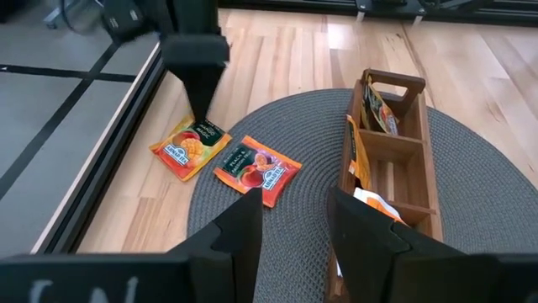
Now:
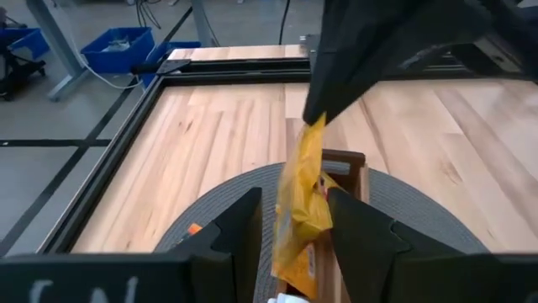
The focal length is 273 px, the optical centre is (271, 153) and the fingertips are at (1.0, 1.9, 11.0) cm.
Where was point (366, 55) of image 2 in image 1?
out of view
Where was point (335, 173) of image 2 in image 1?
[389, 99]
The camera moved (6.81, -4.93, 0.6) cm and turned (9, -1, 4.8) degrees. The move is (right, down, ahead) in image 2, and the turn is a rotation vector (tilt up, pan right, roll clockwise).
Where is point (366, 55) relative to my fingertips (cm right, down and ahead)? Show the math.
In image 1: out of view, so can't triangulate
Depth by eye ≈ 12.4 cm
Right of the camera = (x - centre x) * depth / focal length = (366 - 271) * 12.4 / 273 = 4.3 cm
Down from the camera = (y - centre y) * depth / focal length = (55 - 153) * 12.4 / 273 = -4.5 cm
Offset = (right, down, depth) - fingertips = (4.3, -4.5, 12.4) - (1.0, 1.9, 11.0) = (3.3, -6.4, 1.4) cm
Between the fingers? no
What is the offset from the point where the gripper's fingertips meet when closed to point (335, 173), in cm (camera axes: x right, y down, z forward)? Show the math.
In image 1: (389, 99)
Lens distortion: small
With the camera's turn undone = (389, 99) rotated by (-9, 1, -4.8) degrees = (389, 133)
Parallax in x = 389 - 335 = 54 px
Pixels from centre = 389 - 271 = 118 px
Depth = (focal length * move right - pixels from centre * move ahead) / parallax = (273 * 6.81 - 118 * 0.6) / 54 = (1859.13 - 70.8) / 54 = 1788.33 / 54 = 33.1 cm
Right of the camera = (x - centre x) * depth / focal length = (335 - 271) * 33.1 / 273 = 7.8 cm
Down from the camera = (y - centre y) * depth / focal length = (173 - 153) * 33.1 / 273 = 2.4 cm
Offset = (right, down, depth) - fingertips = (7.8, 2.4, 33.1) - (1.0, 1.9, 11.0) = (6.8, 0.5, 22.1) cm
Between the fingers? no
